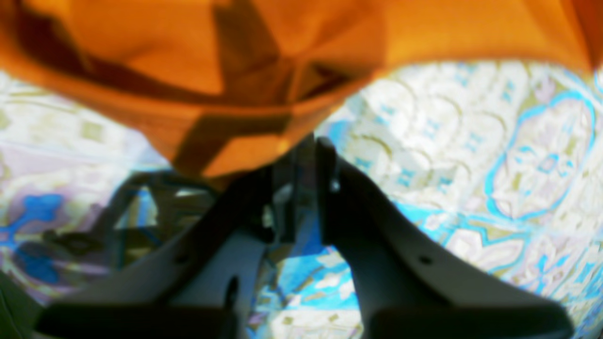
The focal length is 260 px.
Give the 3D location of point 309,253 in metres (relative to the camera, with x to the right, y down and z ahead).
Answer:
(0.005, 0.048, 0.150)

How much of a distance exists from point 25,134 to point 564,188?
29.6 cm

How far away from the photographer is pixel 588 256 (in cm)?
22.6

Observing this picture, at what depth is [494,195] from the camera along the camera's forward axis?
16.2 cm

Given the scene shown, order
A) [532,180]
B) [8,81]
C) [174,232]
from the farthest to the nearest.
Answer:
[532,180], [174,232], [8,81]

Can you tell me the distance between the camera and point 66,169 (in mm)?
102

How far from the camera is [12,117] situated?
0.293ft

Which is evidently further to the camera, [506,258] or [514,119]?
[506,258]

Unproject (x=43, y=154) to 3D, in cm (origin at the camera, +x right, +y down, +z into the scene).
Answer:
(-9.9, -0.6, 9.8)

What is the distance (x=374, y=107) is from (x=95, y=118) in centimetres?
11.2

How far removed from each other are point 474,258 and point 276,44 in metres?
0.197

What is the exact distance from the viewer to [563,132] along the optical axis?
0.154 meters

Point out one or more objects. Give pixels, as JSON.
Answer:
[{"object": "shirt", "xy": [246, 70]}]

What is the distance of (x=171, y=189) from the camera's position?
111 mm

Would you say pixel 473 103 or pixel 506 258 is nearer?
pixel 473 103

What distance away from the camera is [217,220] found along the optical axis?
2.89 inches

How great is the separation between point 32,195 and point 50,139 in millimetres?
27

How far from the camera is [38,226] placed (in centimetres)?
10.8
